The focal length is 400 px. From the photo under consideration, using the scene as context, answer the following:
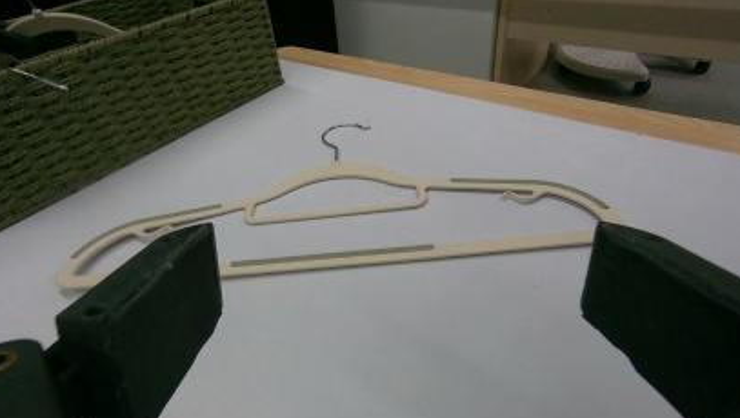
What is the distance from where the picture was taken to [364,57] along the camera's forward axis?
175.5 cm

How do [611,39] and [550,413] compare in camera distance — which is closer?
[550,413]

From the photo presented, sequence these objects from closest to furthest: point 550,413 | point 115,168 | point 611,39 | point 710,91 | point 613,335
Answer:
point 613,335, point 550,413, point 115,168, point 611,39, point 710,91

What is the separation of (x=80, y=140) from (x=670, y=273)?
0.464m

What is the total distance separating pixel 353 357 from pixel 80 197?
33.2 cm

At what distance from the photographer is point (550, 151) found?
360mm

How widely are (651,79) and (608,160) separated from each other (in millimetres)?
1791

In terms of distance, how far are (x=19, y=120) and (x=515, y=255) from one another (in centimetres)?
42.7

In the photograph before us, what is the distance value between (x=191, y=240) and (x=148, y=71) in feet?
1.340

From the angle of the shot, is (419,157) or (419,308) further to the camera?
(419,157)

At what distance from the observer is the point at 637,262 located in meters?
0.077

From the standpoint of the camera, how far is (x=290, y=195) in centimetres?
35.2

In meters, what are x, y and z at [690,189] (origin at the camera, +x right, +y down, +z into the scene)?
(0.245, -0.015, 0.304)

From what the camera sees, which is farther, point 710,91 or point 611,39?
point 710,91

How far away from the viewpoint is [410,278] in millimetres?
266

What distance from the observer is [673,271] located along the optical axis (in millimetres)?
70

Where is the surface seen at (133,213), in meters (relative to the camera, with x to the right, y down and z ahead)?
(-0.214, 0.004, 0.354)

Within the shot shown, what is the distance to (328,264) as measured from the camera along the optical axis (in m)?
0.281

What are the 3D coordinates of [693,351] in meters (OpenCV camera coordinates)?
(0.055, 0.024, 0.067)

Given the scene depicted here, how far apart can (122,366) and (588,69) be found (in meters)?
1.977

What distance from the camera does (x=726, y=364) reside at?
0.204ft

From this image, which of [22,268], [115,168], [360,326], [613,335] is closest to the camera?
[613,335]

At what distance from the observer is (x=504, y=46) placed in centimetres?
144.4
